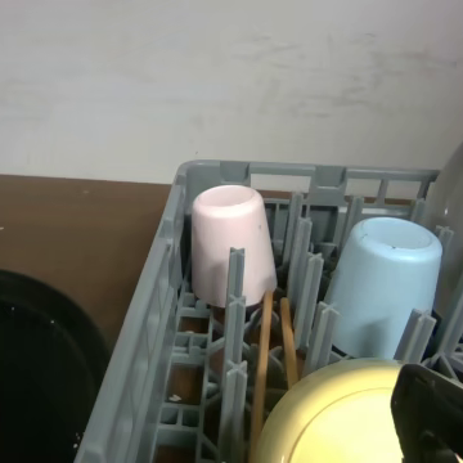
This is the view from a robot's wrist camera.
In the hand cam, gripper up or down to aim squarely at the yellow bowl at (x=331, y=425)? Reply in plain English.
Down from the camera's view.
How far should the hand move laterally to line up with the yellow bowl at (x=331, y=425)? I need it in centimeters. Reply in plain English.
Probably 5.4 centimetres right.
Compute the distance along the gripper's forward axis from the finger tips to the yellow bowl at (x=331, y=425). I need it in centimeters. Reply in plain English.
3.9 centimetres in the pointing direction.
